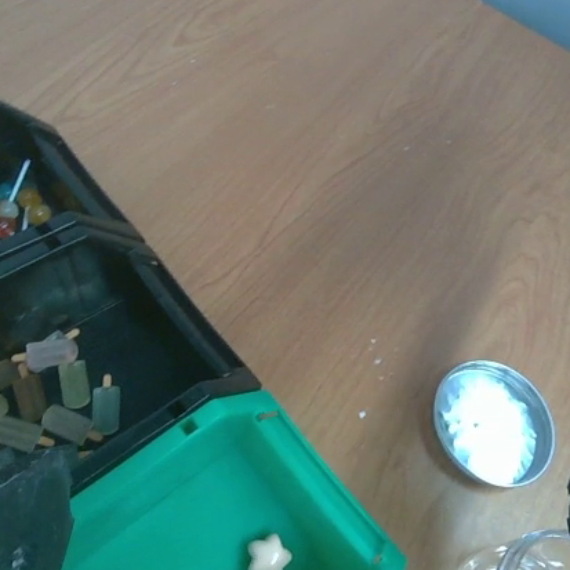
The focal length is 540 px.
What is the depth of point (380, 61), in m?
0.556
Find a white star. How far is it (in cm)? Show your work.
Position in the image: (271, 558)
Edge pixels: (251, 558), (291, 558)
Size in the image = 291 - 251 = 40 px
Actual size ~ 2.1 cm
Distance from the camera = focal length * actual size / size in the image = 540 * 2.1 / 40 = 28.4 cm
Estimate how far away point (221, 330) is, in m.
0.360
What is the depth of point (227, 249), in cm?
39.4
